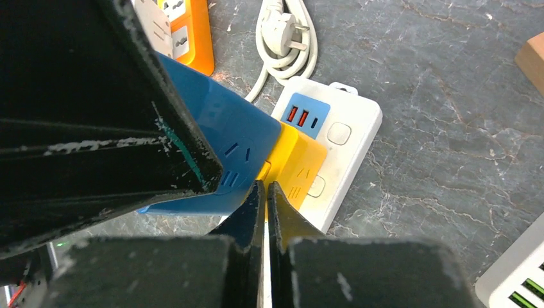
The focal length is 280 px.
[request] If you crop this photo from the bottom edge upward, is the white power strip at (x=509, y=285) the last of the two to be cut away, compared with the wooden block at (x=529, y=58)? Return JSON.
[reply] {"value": "no"}
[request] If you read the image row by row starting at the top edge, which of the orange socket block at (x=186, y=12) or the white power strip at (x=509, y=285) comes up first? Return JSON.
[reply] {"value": "the orange socket block"}
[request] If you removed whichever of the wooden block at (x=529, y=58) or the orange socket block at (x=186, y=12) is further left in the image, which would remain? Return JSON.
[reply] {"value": "the wooden block"}
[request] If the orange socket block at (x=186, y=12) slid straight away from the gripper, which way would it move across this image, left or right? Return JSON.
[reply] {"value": "left"}
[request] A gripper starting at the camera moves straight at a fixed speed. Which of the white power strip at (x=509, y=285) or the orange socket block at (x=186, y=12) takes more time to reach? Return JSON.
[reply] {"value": "the orange socket block"}
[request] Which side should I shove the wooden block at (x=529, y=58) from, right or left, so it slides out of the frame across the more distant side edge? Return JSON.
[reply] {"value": "right"}
